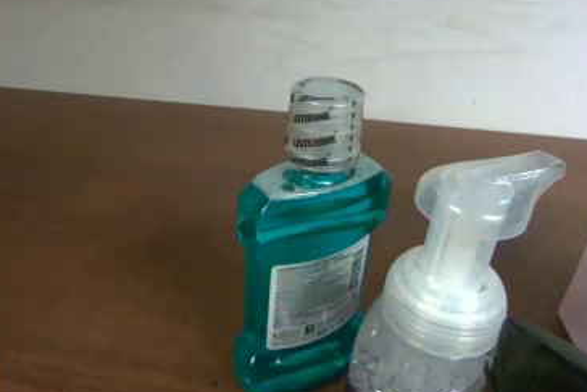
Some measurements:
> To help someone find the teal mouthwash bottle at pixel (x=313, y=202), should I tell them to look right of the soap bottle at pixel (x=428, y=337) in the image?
no
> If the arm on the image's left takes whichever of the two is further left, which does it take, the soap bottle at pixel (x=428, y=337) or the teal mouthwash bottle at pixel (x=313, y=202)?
the teal mouthwash bottle
